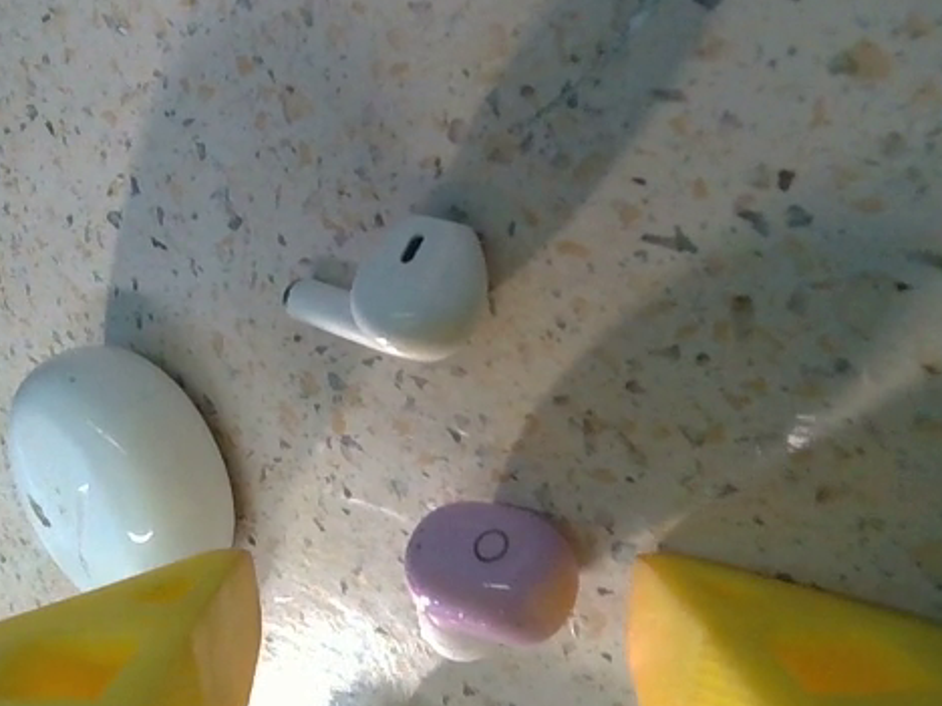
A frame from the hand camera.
- If detections are sorted by top-left-origin y in descending order, which comes first, the lilac earbud @ (x=490, y=572) or the white earbud @ (x=397, y=288)?
- the lilac earbud
- To move the white pebble-like case @ (x=117, y=459) farther from the middle of the picture, which way would it have to go, right or left?
- left
- Treated as a south-up map, would the lilac earbud @ (x=490, y=572) lie to the north of the white earbud @ (x=397, y=288)?
- yes
